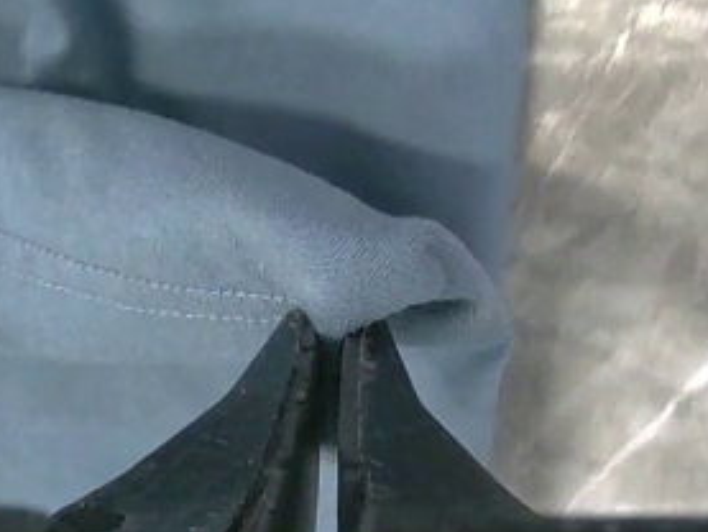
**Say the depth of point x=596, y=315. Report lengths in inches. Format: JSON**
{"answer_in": 7.4}

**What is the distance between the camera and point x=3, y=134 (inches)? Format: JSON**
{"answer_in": 6.6}

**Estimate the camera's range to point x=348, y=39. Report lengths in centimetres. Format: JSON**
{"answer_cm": 18.5}

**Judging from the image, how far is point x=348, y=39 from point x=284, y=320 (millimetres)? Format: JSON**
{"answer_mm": 66}

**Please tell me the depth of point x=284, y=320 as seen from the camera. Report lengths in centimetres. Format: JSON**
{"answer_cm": 14.2}

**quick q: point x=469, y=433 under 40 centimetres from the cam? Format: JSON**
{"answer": true}

